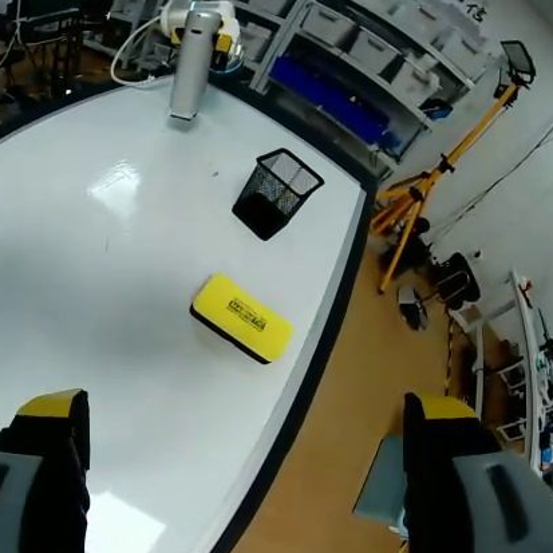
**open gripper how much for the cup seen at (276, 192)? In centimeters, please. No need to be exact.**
8 cm

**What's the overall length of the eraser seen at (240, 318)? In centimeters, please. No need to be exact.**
11 cm

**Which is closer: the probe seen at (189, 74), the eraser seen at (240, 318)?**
the eraser

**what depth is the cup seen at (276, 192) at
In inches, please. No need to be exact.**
14 in

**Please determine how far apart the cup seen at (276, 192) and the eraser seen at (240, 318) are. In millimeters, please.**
164 mm

